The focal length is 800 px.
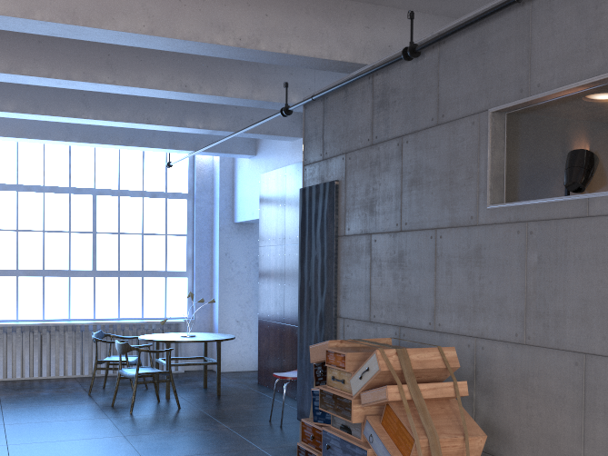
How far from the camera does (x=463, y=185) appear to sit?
5.11 meters

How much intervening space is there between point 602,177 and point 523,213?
55cm

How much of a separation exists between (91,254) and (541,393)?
33.4ft

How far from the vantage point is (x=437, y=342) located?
533 centimetres

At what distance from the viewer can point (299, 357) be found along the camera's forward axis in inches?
299

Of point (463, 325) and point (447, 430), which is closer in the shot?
point (447, 430)

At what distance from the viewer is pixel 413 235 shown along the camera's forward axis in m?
5.69

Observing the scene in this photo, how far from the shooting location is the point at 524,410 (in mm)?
4409

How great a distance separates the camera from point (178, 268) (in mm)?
13775

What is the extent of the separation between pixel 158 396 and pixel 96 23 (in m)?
5.70

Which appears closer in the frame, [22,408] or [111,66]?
[111,66]

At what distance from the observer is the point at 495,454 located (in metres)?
4.65

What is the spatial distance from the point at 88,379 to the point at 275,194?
164 inches

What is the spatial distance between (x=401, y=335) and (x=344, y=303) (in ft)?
3.38

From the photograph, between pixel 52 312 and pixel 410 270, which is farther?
pixel 52 312

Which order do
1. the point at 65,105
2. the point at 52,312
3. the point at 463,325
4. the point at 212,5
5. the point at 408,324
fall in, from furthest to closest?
the point at 52,312, the point at 65,105, the point at 212,5, the point at 408,324, the point at 463,325

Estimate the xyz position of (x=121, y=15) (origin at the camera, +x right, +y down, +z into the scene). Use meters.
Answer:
(-1.32, -1.54, 6.13)

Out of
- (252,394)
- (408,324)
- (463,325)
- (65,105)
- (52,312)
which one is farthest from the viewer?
(52,312)

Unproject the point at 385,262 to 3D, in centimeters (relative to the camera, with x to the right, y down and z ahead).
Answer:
(62, 26, 608)

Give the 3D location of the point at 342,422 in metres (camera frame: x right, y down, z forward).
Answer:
(0.24, 1.24, 5.05)

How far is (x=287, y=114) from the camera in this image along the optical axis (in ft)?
26.1

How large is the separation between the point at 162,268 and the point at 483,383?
31.3 feet

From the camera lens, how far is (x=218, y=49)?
21.4 feet
